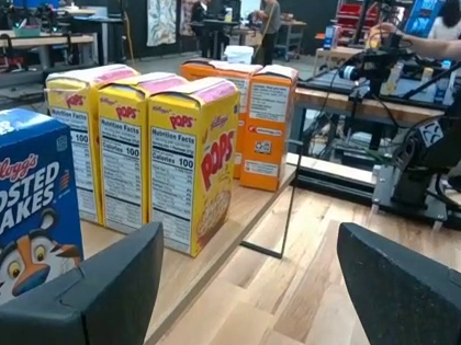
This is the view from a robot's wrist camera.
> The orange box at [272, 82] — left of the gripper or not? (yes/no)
no
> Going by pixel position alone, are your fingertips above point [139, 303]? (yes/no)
Yes.
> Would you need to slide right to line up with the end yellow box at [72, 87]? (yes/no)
no
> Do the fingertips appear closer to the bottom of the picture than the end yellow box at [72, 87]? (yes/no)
Yes.
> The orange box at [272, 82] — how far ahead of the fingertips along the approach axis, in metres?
Something like 0.26 m.
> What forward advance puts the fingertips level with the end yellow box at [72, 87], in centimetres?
Around 17 cm forward.
